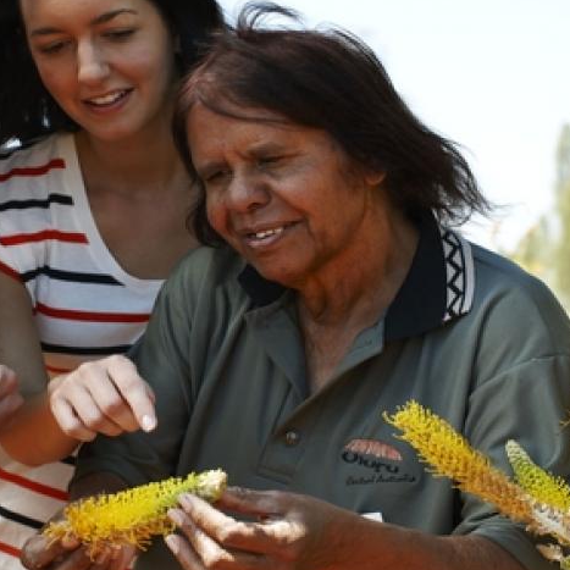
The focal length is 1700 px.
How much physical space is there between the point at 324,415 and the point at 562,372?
1.48 feet

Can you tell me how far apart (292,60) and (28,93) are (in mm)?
957

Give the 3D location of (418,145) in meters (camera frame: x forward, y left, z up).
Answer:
(3.36, -0.26, 0.27)

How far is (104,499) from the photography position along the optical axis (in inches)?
114

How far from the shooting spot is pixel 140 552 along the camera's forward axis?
10.7 feet

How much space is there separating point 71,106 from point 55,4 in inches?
9.2

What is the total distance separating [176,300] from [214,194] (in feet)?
0.84

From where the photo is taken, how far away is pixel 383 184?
3.37 m

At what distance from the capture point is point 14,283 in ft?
12.4

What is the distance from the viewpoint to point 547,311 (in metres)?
3.16

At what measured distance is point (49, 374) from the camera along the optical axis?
3.88 m

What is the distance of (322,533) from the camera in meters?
2.68

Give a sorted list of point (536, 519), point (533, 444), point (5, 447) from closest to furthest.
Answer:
point (536, 519) → point (533, 444) → point (5, 447)

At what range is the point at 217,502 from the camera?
105 inches

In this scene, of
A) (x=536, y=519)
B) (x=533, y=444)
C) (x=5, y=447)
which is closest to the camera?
(x=536, y=519)

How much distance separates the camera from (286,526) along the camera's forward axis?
2621 millimetres

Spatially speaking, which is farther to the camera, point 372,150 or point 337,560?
point 372,150

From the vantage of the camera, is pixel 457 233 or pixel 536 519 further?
pixel 457 233

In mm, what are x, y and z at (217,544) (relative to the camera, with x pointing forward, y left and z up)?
(2602, 103, -396)

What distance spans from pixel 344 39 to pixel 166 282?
2.06ft

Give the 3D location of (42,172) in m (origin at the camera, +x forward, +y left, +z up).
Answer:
(3.94, 0.57, 0.26)

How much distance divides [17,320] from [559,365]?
1265 millimetres

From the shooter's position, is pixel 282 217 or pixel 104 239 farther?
pixel 104 239
